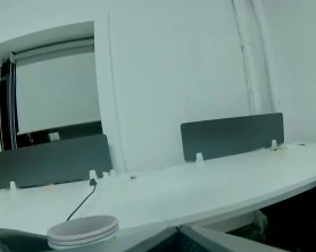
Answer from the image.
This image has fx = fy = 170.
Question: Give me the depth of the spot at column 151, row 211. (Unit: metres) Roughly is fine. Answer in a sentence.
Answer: It's roughly 0.48 m from the lens.

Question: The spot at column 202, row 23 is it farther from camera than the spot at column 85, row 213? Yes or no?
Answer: yes

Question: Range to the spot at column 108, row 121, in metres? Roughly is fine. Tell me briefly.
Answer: 1.06 m from the camera.

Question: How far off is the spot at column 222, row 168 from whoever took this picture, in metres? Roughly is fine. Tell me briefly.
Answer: Looks like 0.80 m.

